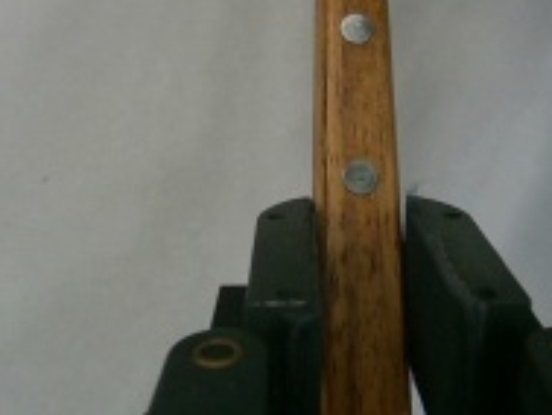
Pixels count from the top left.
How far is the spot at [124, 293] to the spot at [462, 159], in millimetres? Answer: 96 mm.
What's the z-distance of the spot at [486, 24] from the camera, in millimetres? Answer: 181 mm.
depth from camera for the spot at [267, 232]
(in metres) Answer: 0.09 m.
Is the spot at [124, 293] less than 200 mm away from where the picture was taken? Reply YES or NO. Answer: YES.
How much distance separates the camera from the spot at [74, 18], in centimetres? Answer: 17 cm.
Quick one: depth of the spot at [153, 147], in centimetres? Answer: 17 cm.
